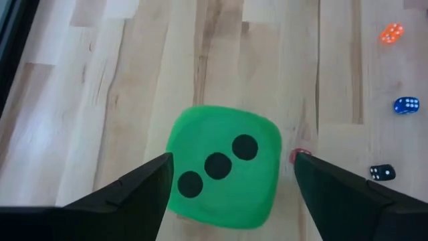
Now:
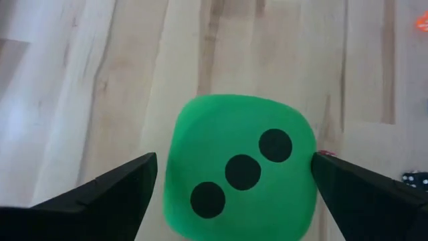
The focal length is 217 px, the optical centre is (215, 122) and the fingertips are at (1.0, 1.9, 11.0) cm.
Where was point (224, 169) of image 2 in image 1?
[204, 162]
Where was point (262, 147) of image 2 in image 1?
[234, 148]
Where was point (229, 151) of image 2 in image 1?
[208, 150]
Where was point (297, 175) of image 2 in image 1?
[260, 170]
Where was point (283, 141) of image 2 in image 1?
[250, 144]
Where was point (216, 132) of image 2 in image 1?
[200, 133]
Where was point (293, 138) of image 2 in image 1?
[259, 141]
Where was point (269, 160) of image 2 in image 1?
[238, 157]
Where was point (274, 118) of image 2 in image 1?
[245, 126]
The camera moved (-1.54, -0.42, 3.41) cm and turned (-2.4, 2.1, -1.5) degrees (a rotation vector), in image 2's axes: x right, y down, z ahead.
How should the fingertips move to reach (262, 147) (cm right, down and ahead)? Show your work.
Same point in image 1: (234, 148)
Lens distortion: small
Corrected for the turn = (234, 148) rotated by (2.4, -2.1, 1.5) degrees = (225, 139)
Disparity in x = 225 - 262 = -37 px
Pixels from centre = 225 - 215 = 10 px
Depth = (focal length * move right - pixels from centre * move ahead) / disparity = (217 * (-1.54) - 10 * 3.41) / (-37) = (-334.18 - 34.1) / (-37) = -368.28 / (-37) = 10.0 cm
Right of the camera = (x - centre x) * depth / focal length = (262 - 215) * 10.0 / 217 = 2.2 cm
Down from the camera = (y - centre y) * depth / focal length = (147 - 122) * 10.0 / 217 = 1.2 cm
Offset = (right, down, depth) - fingertips = (2.2, 1.2, 10.0) - (1.0, 1.9, 11.0) = (1.2, -0.7, -1.0) cm
Between the fingers? maybe
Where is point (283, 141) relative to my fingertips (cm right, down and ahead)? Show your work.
Same point in image 1: (250, 144)
Lens distortion: small
Corrected for the turn = (250, 144) rotated by (2.4, -2.1, 1.5) degrees = (241, 136)
Disparity in x = 241 - 283 = -42 px
Pixels from centre = 241 - 215 = 26 px
Depth = (focal length * move right - pixels from centre * move ahead) / disparity = (217 * (-1.54) - 26 * 3.41) / (-42) = (-334.18 - 88.66) / (-42) = -422.84 / (-42) = 10.1 cm
Right of the camera = (x - centre x) * depth / focal length = (283 - 215) * 10.1 / 217 = 3.2 cm
Down from the camera = (y - centre y) * depth / focal length = (141 - 122) * 10.1 / 217 = 0.9 cm
Offset = (right, down, depth) - fingertips = (3.2, 0.9, 10.1) - (1.0, 1.9, 11.0) = (2.2, -1.0, -0.9) cm
Between the fingers? maybe
